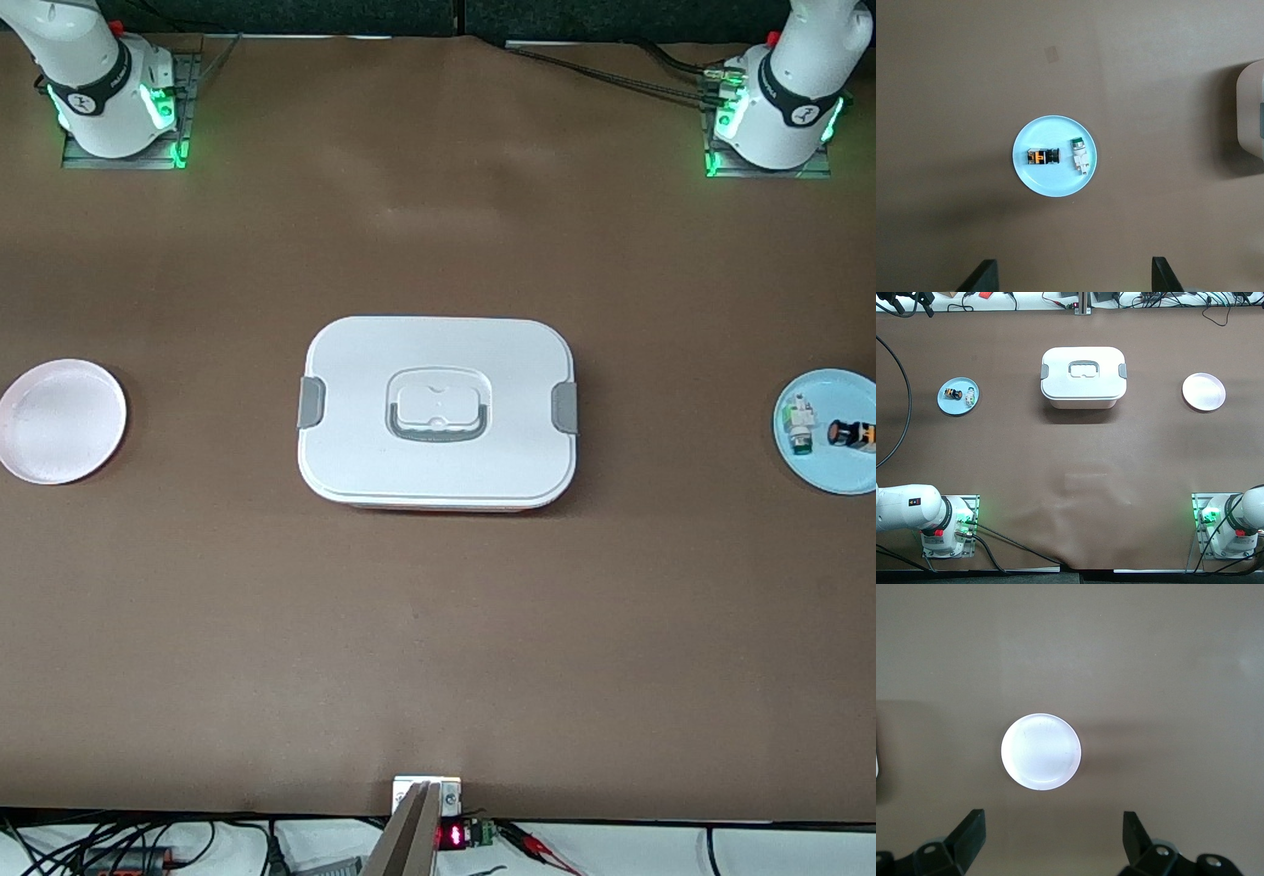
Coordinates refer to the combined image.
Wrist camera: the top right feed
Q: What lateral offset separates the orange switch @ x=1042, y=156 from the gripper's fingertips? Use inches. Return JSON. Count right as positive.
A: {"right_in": -3.9}
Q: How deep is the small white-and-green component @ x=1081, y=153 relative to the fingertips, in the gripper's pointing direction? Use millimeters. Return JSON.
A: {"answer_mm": 403}
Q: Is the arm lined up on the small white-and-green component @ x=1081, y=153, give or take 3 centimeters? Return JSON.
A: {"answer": false}
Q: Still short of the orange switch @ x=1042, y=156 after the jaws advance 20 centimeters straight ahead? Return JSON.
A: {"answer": true}
